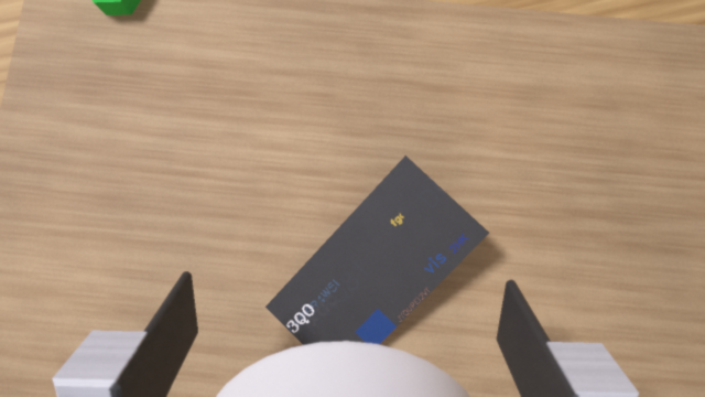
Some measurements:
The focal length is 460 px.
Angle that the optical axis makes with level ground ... 82 degrees
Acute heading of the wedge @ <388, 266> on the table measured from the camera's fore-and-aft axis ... 45 degrees
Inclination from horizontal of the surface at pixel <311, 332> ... 14 degrees
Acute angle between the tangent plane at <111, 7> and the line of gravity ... 2 degrees
